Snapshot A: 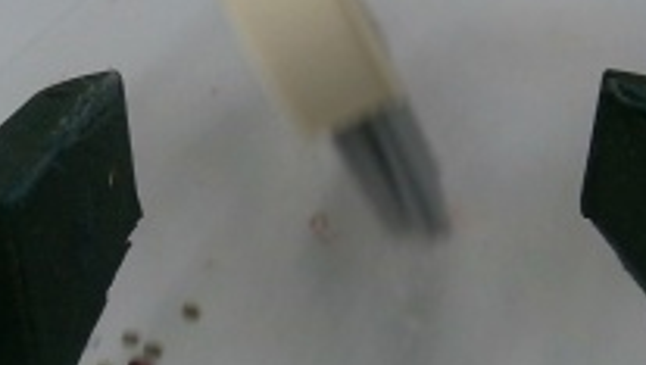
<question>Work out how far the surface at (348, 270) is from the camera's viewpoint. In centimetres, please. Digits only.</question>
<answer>26.0</answer>
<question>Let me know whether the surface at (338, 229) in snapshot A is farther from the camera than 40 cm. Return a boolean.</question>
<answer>False</answer>
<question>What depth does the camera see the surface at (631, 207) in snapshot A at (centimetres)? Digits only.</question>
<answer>9.8</answer>
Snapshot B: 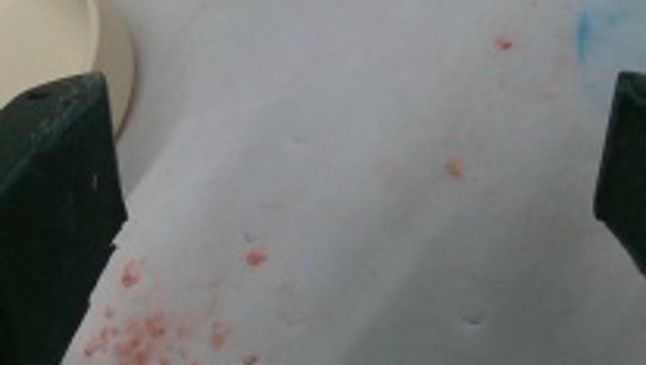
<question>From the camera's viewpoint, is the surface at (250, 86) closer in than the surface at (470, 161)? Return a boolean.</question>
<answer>False</answer>
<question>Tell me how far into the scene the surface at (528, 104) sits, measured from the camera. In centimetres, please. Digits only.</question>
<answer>13.4</answer>
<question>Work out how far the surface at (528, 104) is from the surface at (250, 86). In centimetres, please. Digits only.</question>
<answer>6.5</answer>
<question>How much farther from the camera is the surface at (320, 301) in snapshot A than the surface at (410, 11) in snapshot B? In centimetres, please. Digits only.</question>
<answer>9.9</answer>
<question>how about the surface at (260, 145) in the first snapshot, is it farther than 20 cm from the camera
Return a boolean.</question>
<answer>True</answer>
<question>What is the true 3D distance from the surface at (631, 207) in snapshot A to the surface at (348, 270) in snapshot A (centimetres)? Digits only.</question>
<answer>16.8</answer>
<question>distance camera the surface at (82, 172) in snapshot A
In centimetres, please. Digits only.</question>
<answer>8.9</answer>
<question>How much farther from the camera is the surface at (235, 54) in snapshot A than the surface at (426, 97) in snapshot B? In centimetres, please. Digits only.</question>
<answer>20.7</answer>
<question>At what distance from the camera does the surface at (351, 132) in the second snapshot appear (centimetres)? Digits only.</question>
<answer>14.8</answer>
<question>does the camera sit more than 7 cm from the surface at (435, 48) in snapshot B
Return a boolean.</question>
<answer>True</answer>
